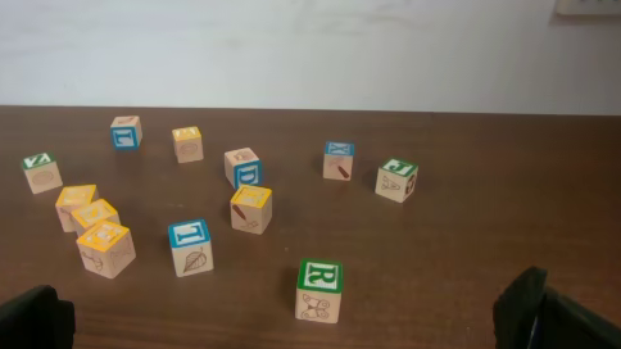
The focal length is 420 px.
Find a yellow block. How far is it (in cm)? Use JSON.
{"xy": [250, 196], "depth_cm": 38.3}
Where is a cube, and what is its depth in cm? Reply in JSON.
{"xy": [105, 243], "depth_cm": 33.1}
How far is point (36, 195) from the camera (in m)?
0.45
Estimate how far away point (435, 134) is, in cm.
56.6
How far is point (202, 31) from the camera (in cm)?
59.4
